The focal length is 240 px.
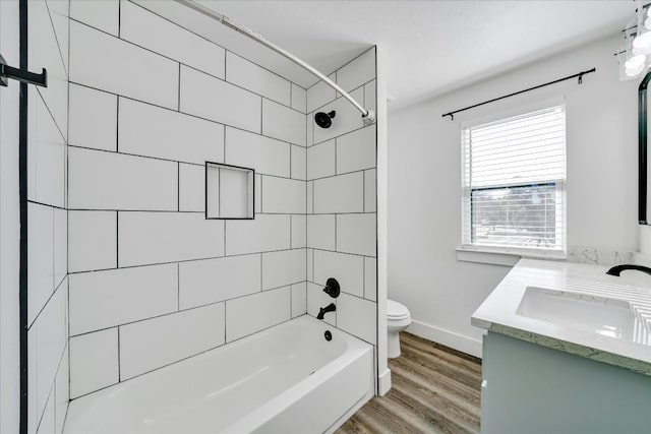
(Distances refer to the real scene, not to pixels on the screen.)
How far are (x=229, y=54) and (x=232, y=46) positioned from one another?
0.18 ft

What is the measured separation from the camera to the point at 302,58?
5.42 ft

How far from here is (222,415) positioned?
1.30 meters

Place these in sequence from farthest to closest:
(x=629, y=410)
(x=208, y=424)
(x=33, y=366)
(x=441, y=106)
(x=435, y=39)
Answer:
(x=441, y=106) > (x=435, y=39) > (x=208, y=424) > (x=629, y=410) > (x=33, y=366)

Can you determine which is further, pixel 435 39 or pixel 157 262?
pixel 435 39

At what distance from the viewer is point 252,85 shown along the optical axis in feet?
5.33

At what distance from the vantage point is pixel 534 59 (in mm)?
1683

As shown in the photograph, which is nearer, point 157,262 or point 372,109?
point 157,262

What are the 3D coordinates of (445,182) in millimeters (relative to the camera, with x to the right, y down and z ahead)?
(1097, -318, 2186)

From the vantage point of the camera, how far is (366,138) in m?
1.55

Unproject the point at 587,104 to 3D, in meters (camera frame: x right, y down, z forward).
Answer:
(1.72, -0.74, 1.57)

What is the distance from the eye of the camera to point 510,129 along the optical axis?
1885 mm

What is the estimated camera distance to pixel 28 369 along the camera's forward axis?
0.45 metres

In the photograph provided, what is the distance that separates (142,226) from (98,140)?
0.43 m

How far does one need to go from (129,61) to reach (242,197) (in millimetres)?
867

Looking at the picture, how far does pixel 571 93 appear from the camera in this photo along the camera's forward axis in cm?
162

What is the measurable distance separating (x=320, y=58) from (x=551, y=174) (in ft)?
6.01

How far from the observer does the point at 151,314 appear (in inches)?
48.0

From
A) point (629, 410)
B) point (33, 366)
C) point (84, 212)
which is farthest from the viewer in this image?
point (84, 212)

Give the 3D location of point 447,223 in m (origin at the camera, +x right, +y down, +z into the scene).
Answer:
(1.11, 0.06, 2.17)

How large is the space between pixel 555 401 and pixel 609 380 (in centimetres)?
16

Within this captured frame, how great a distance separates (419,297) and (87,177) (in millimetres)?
2564

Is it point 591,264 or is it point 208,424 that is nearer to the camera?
point 208,424
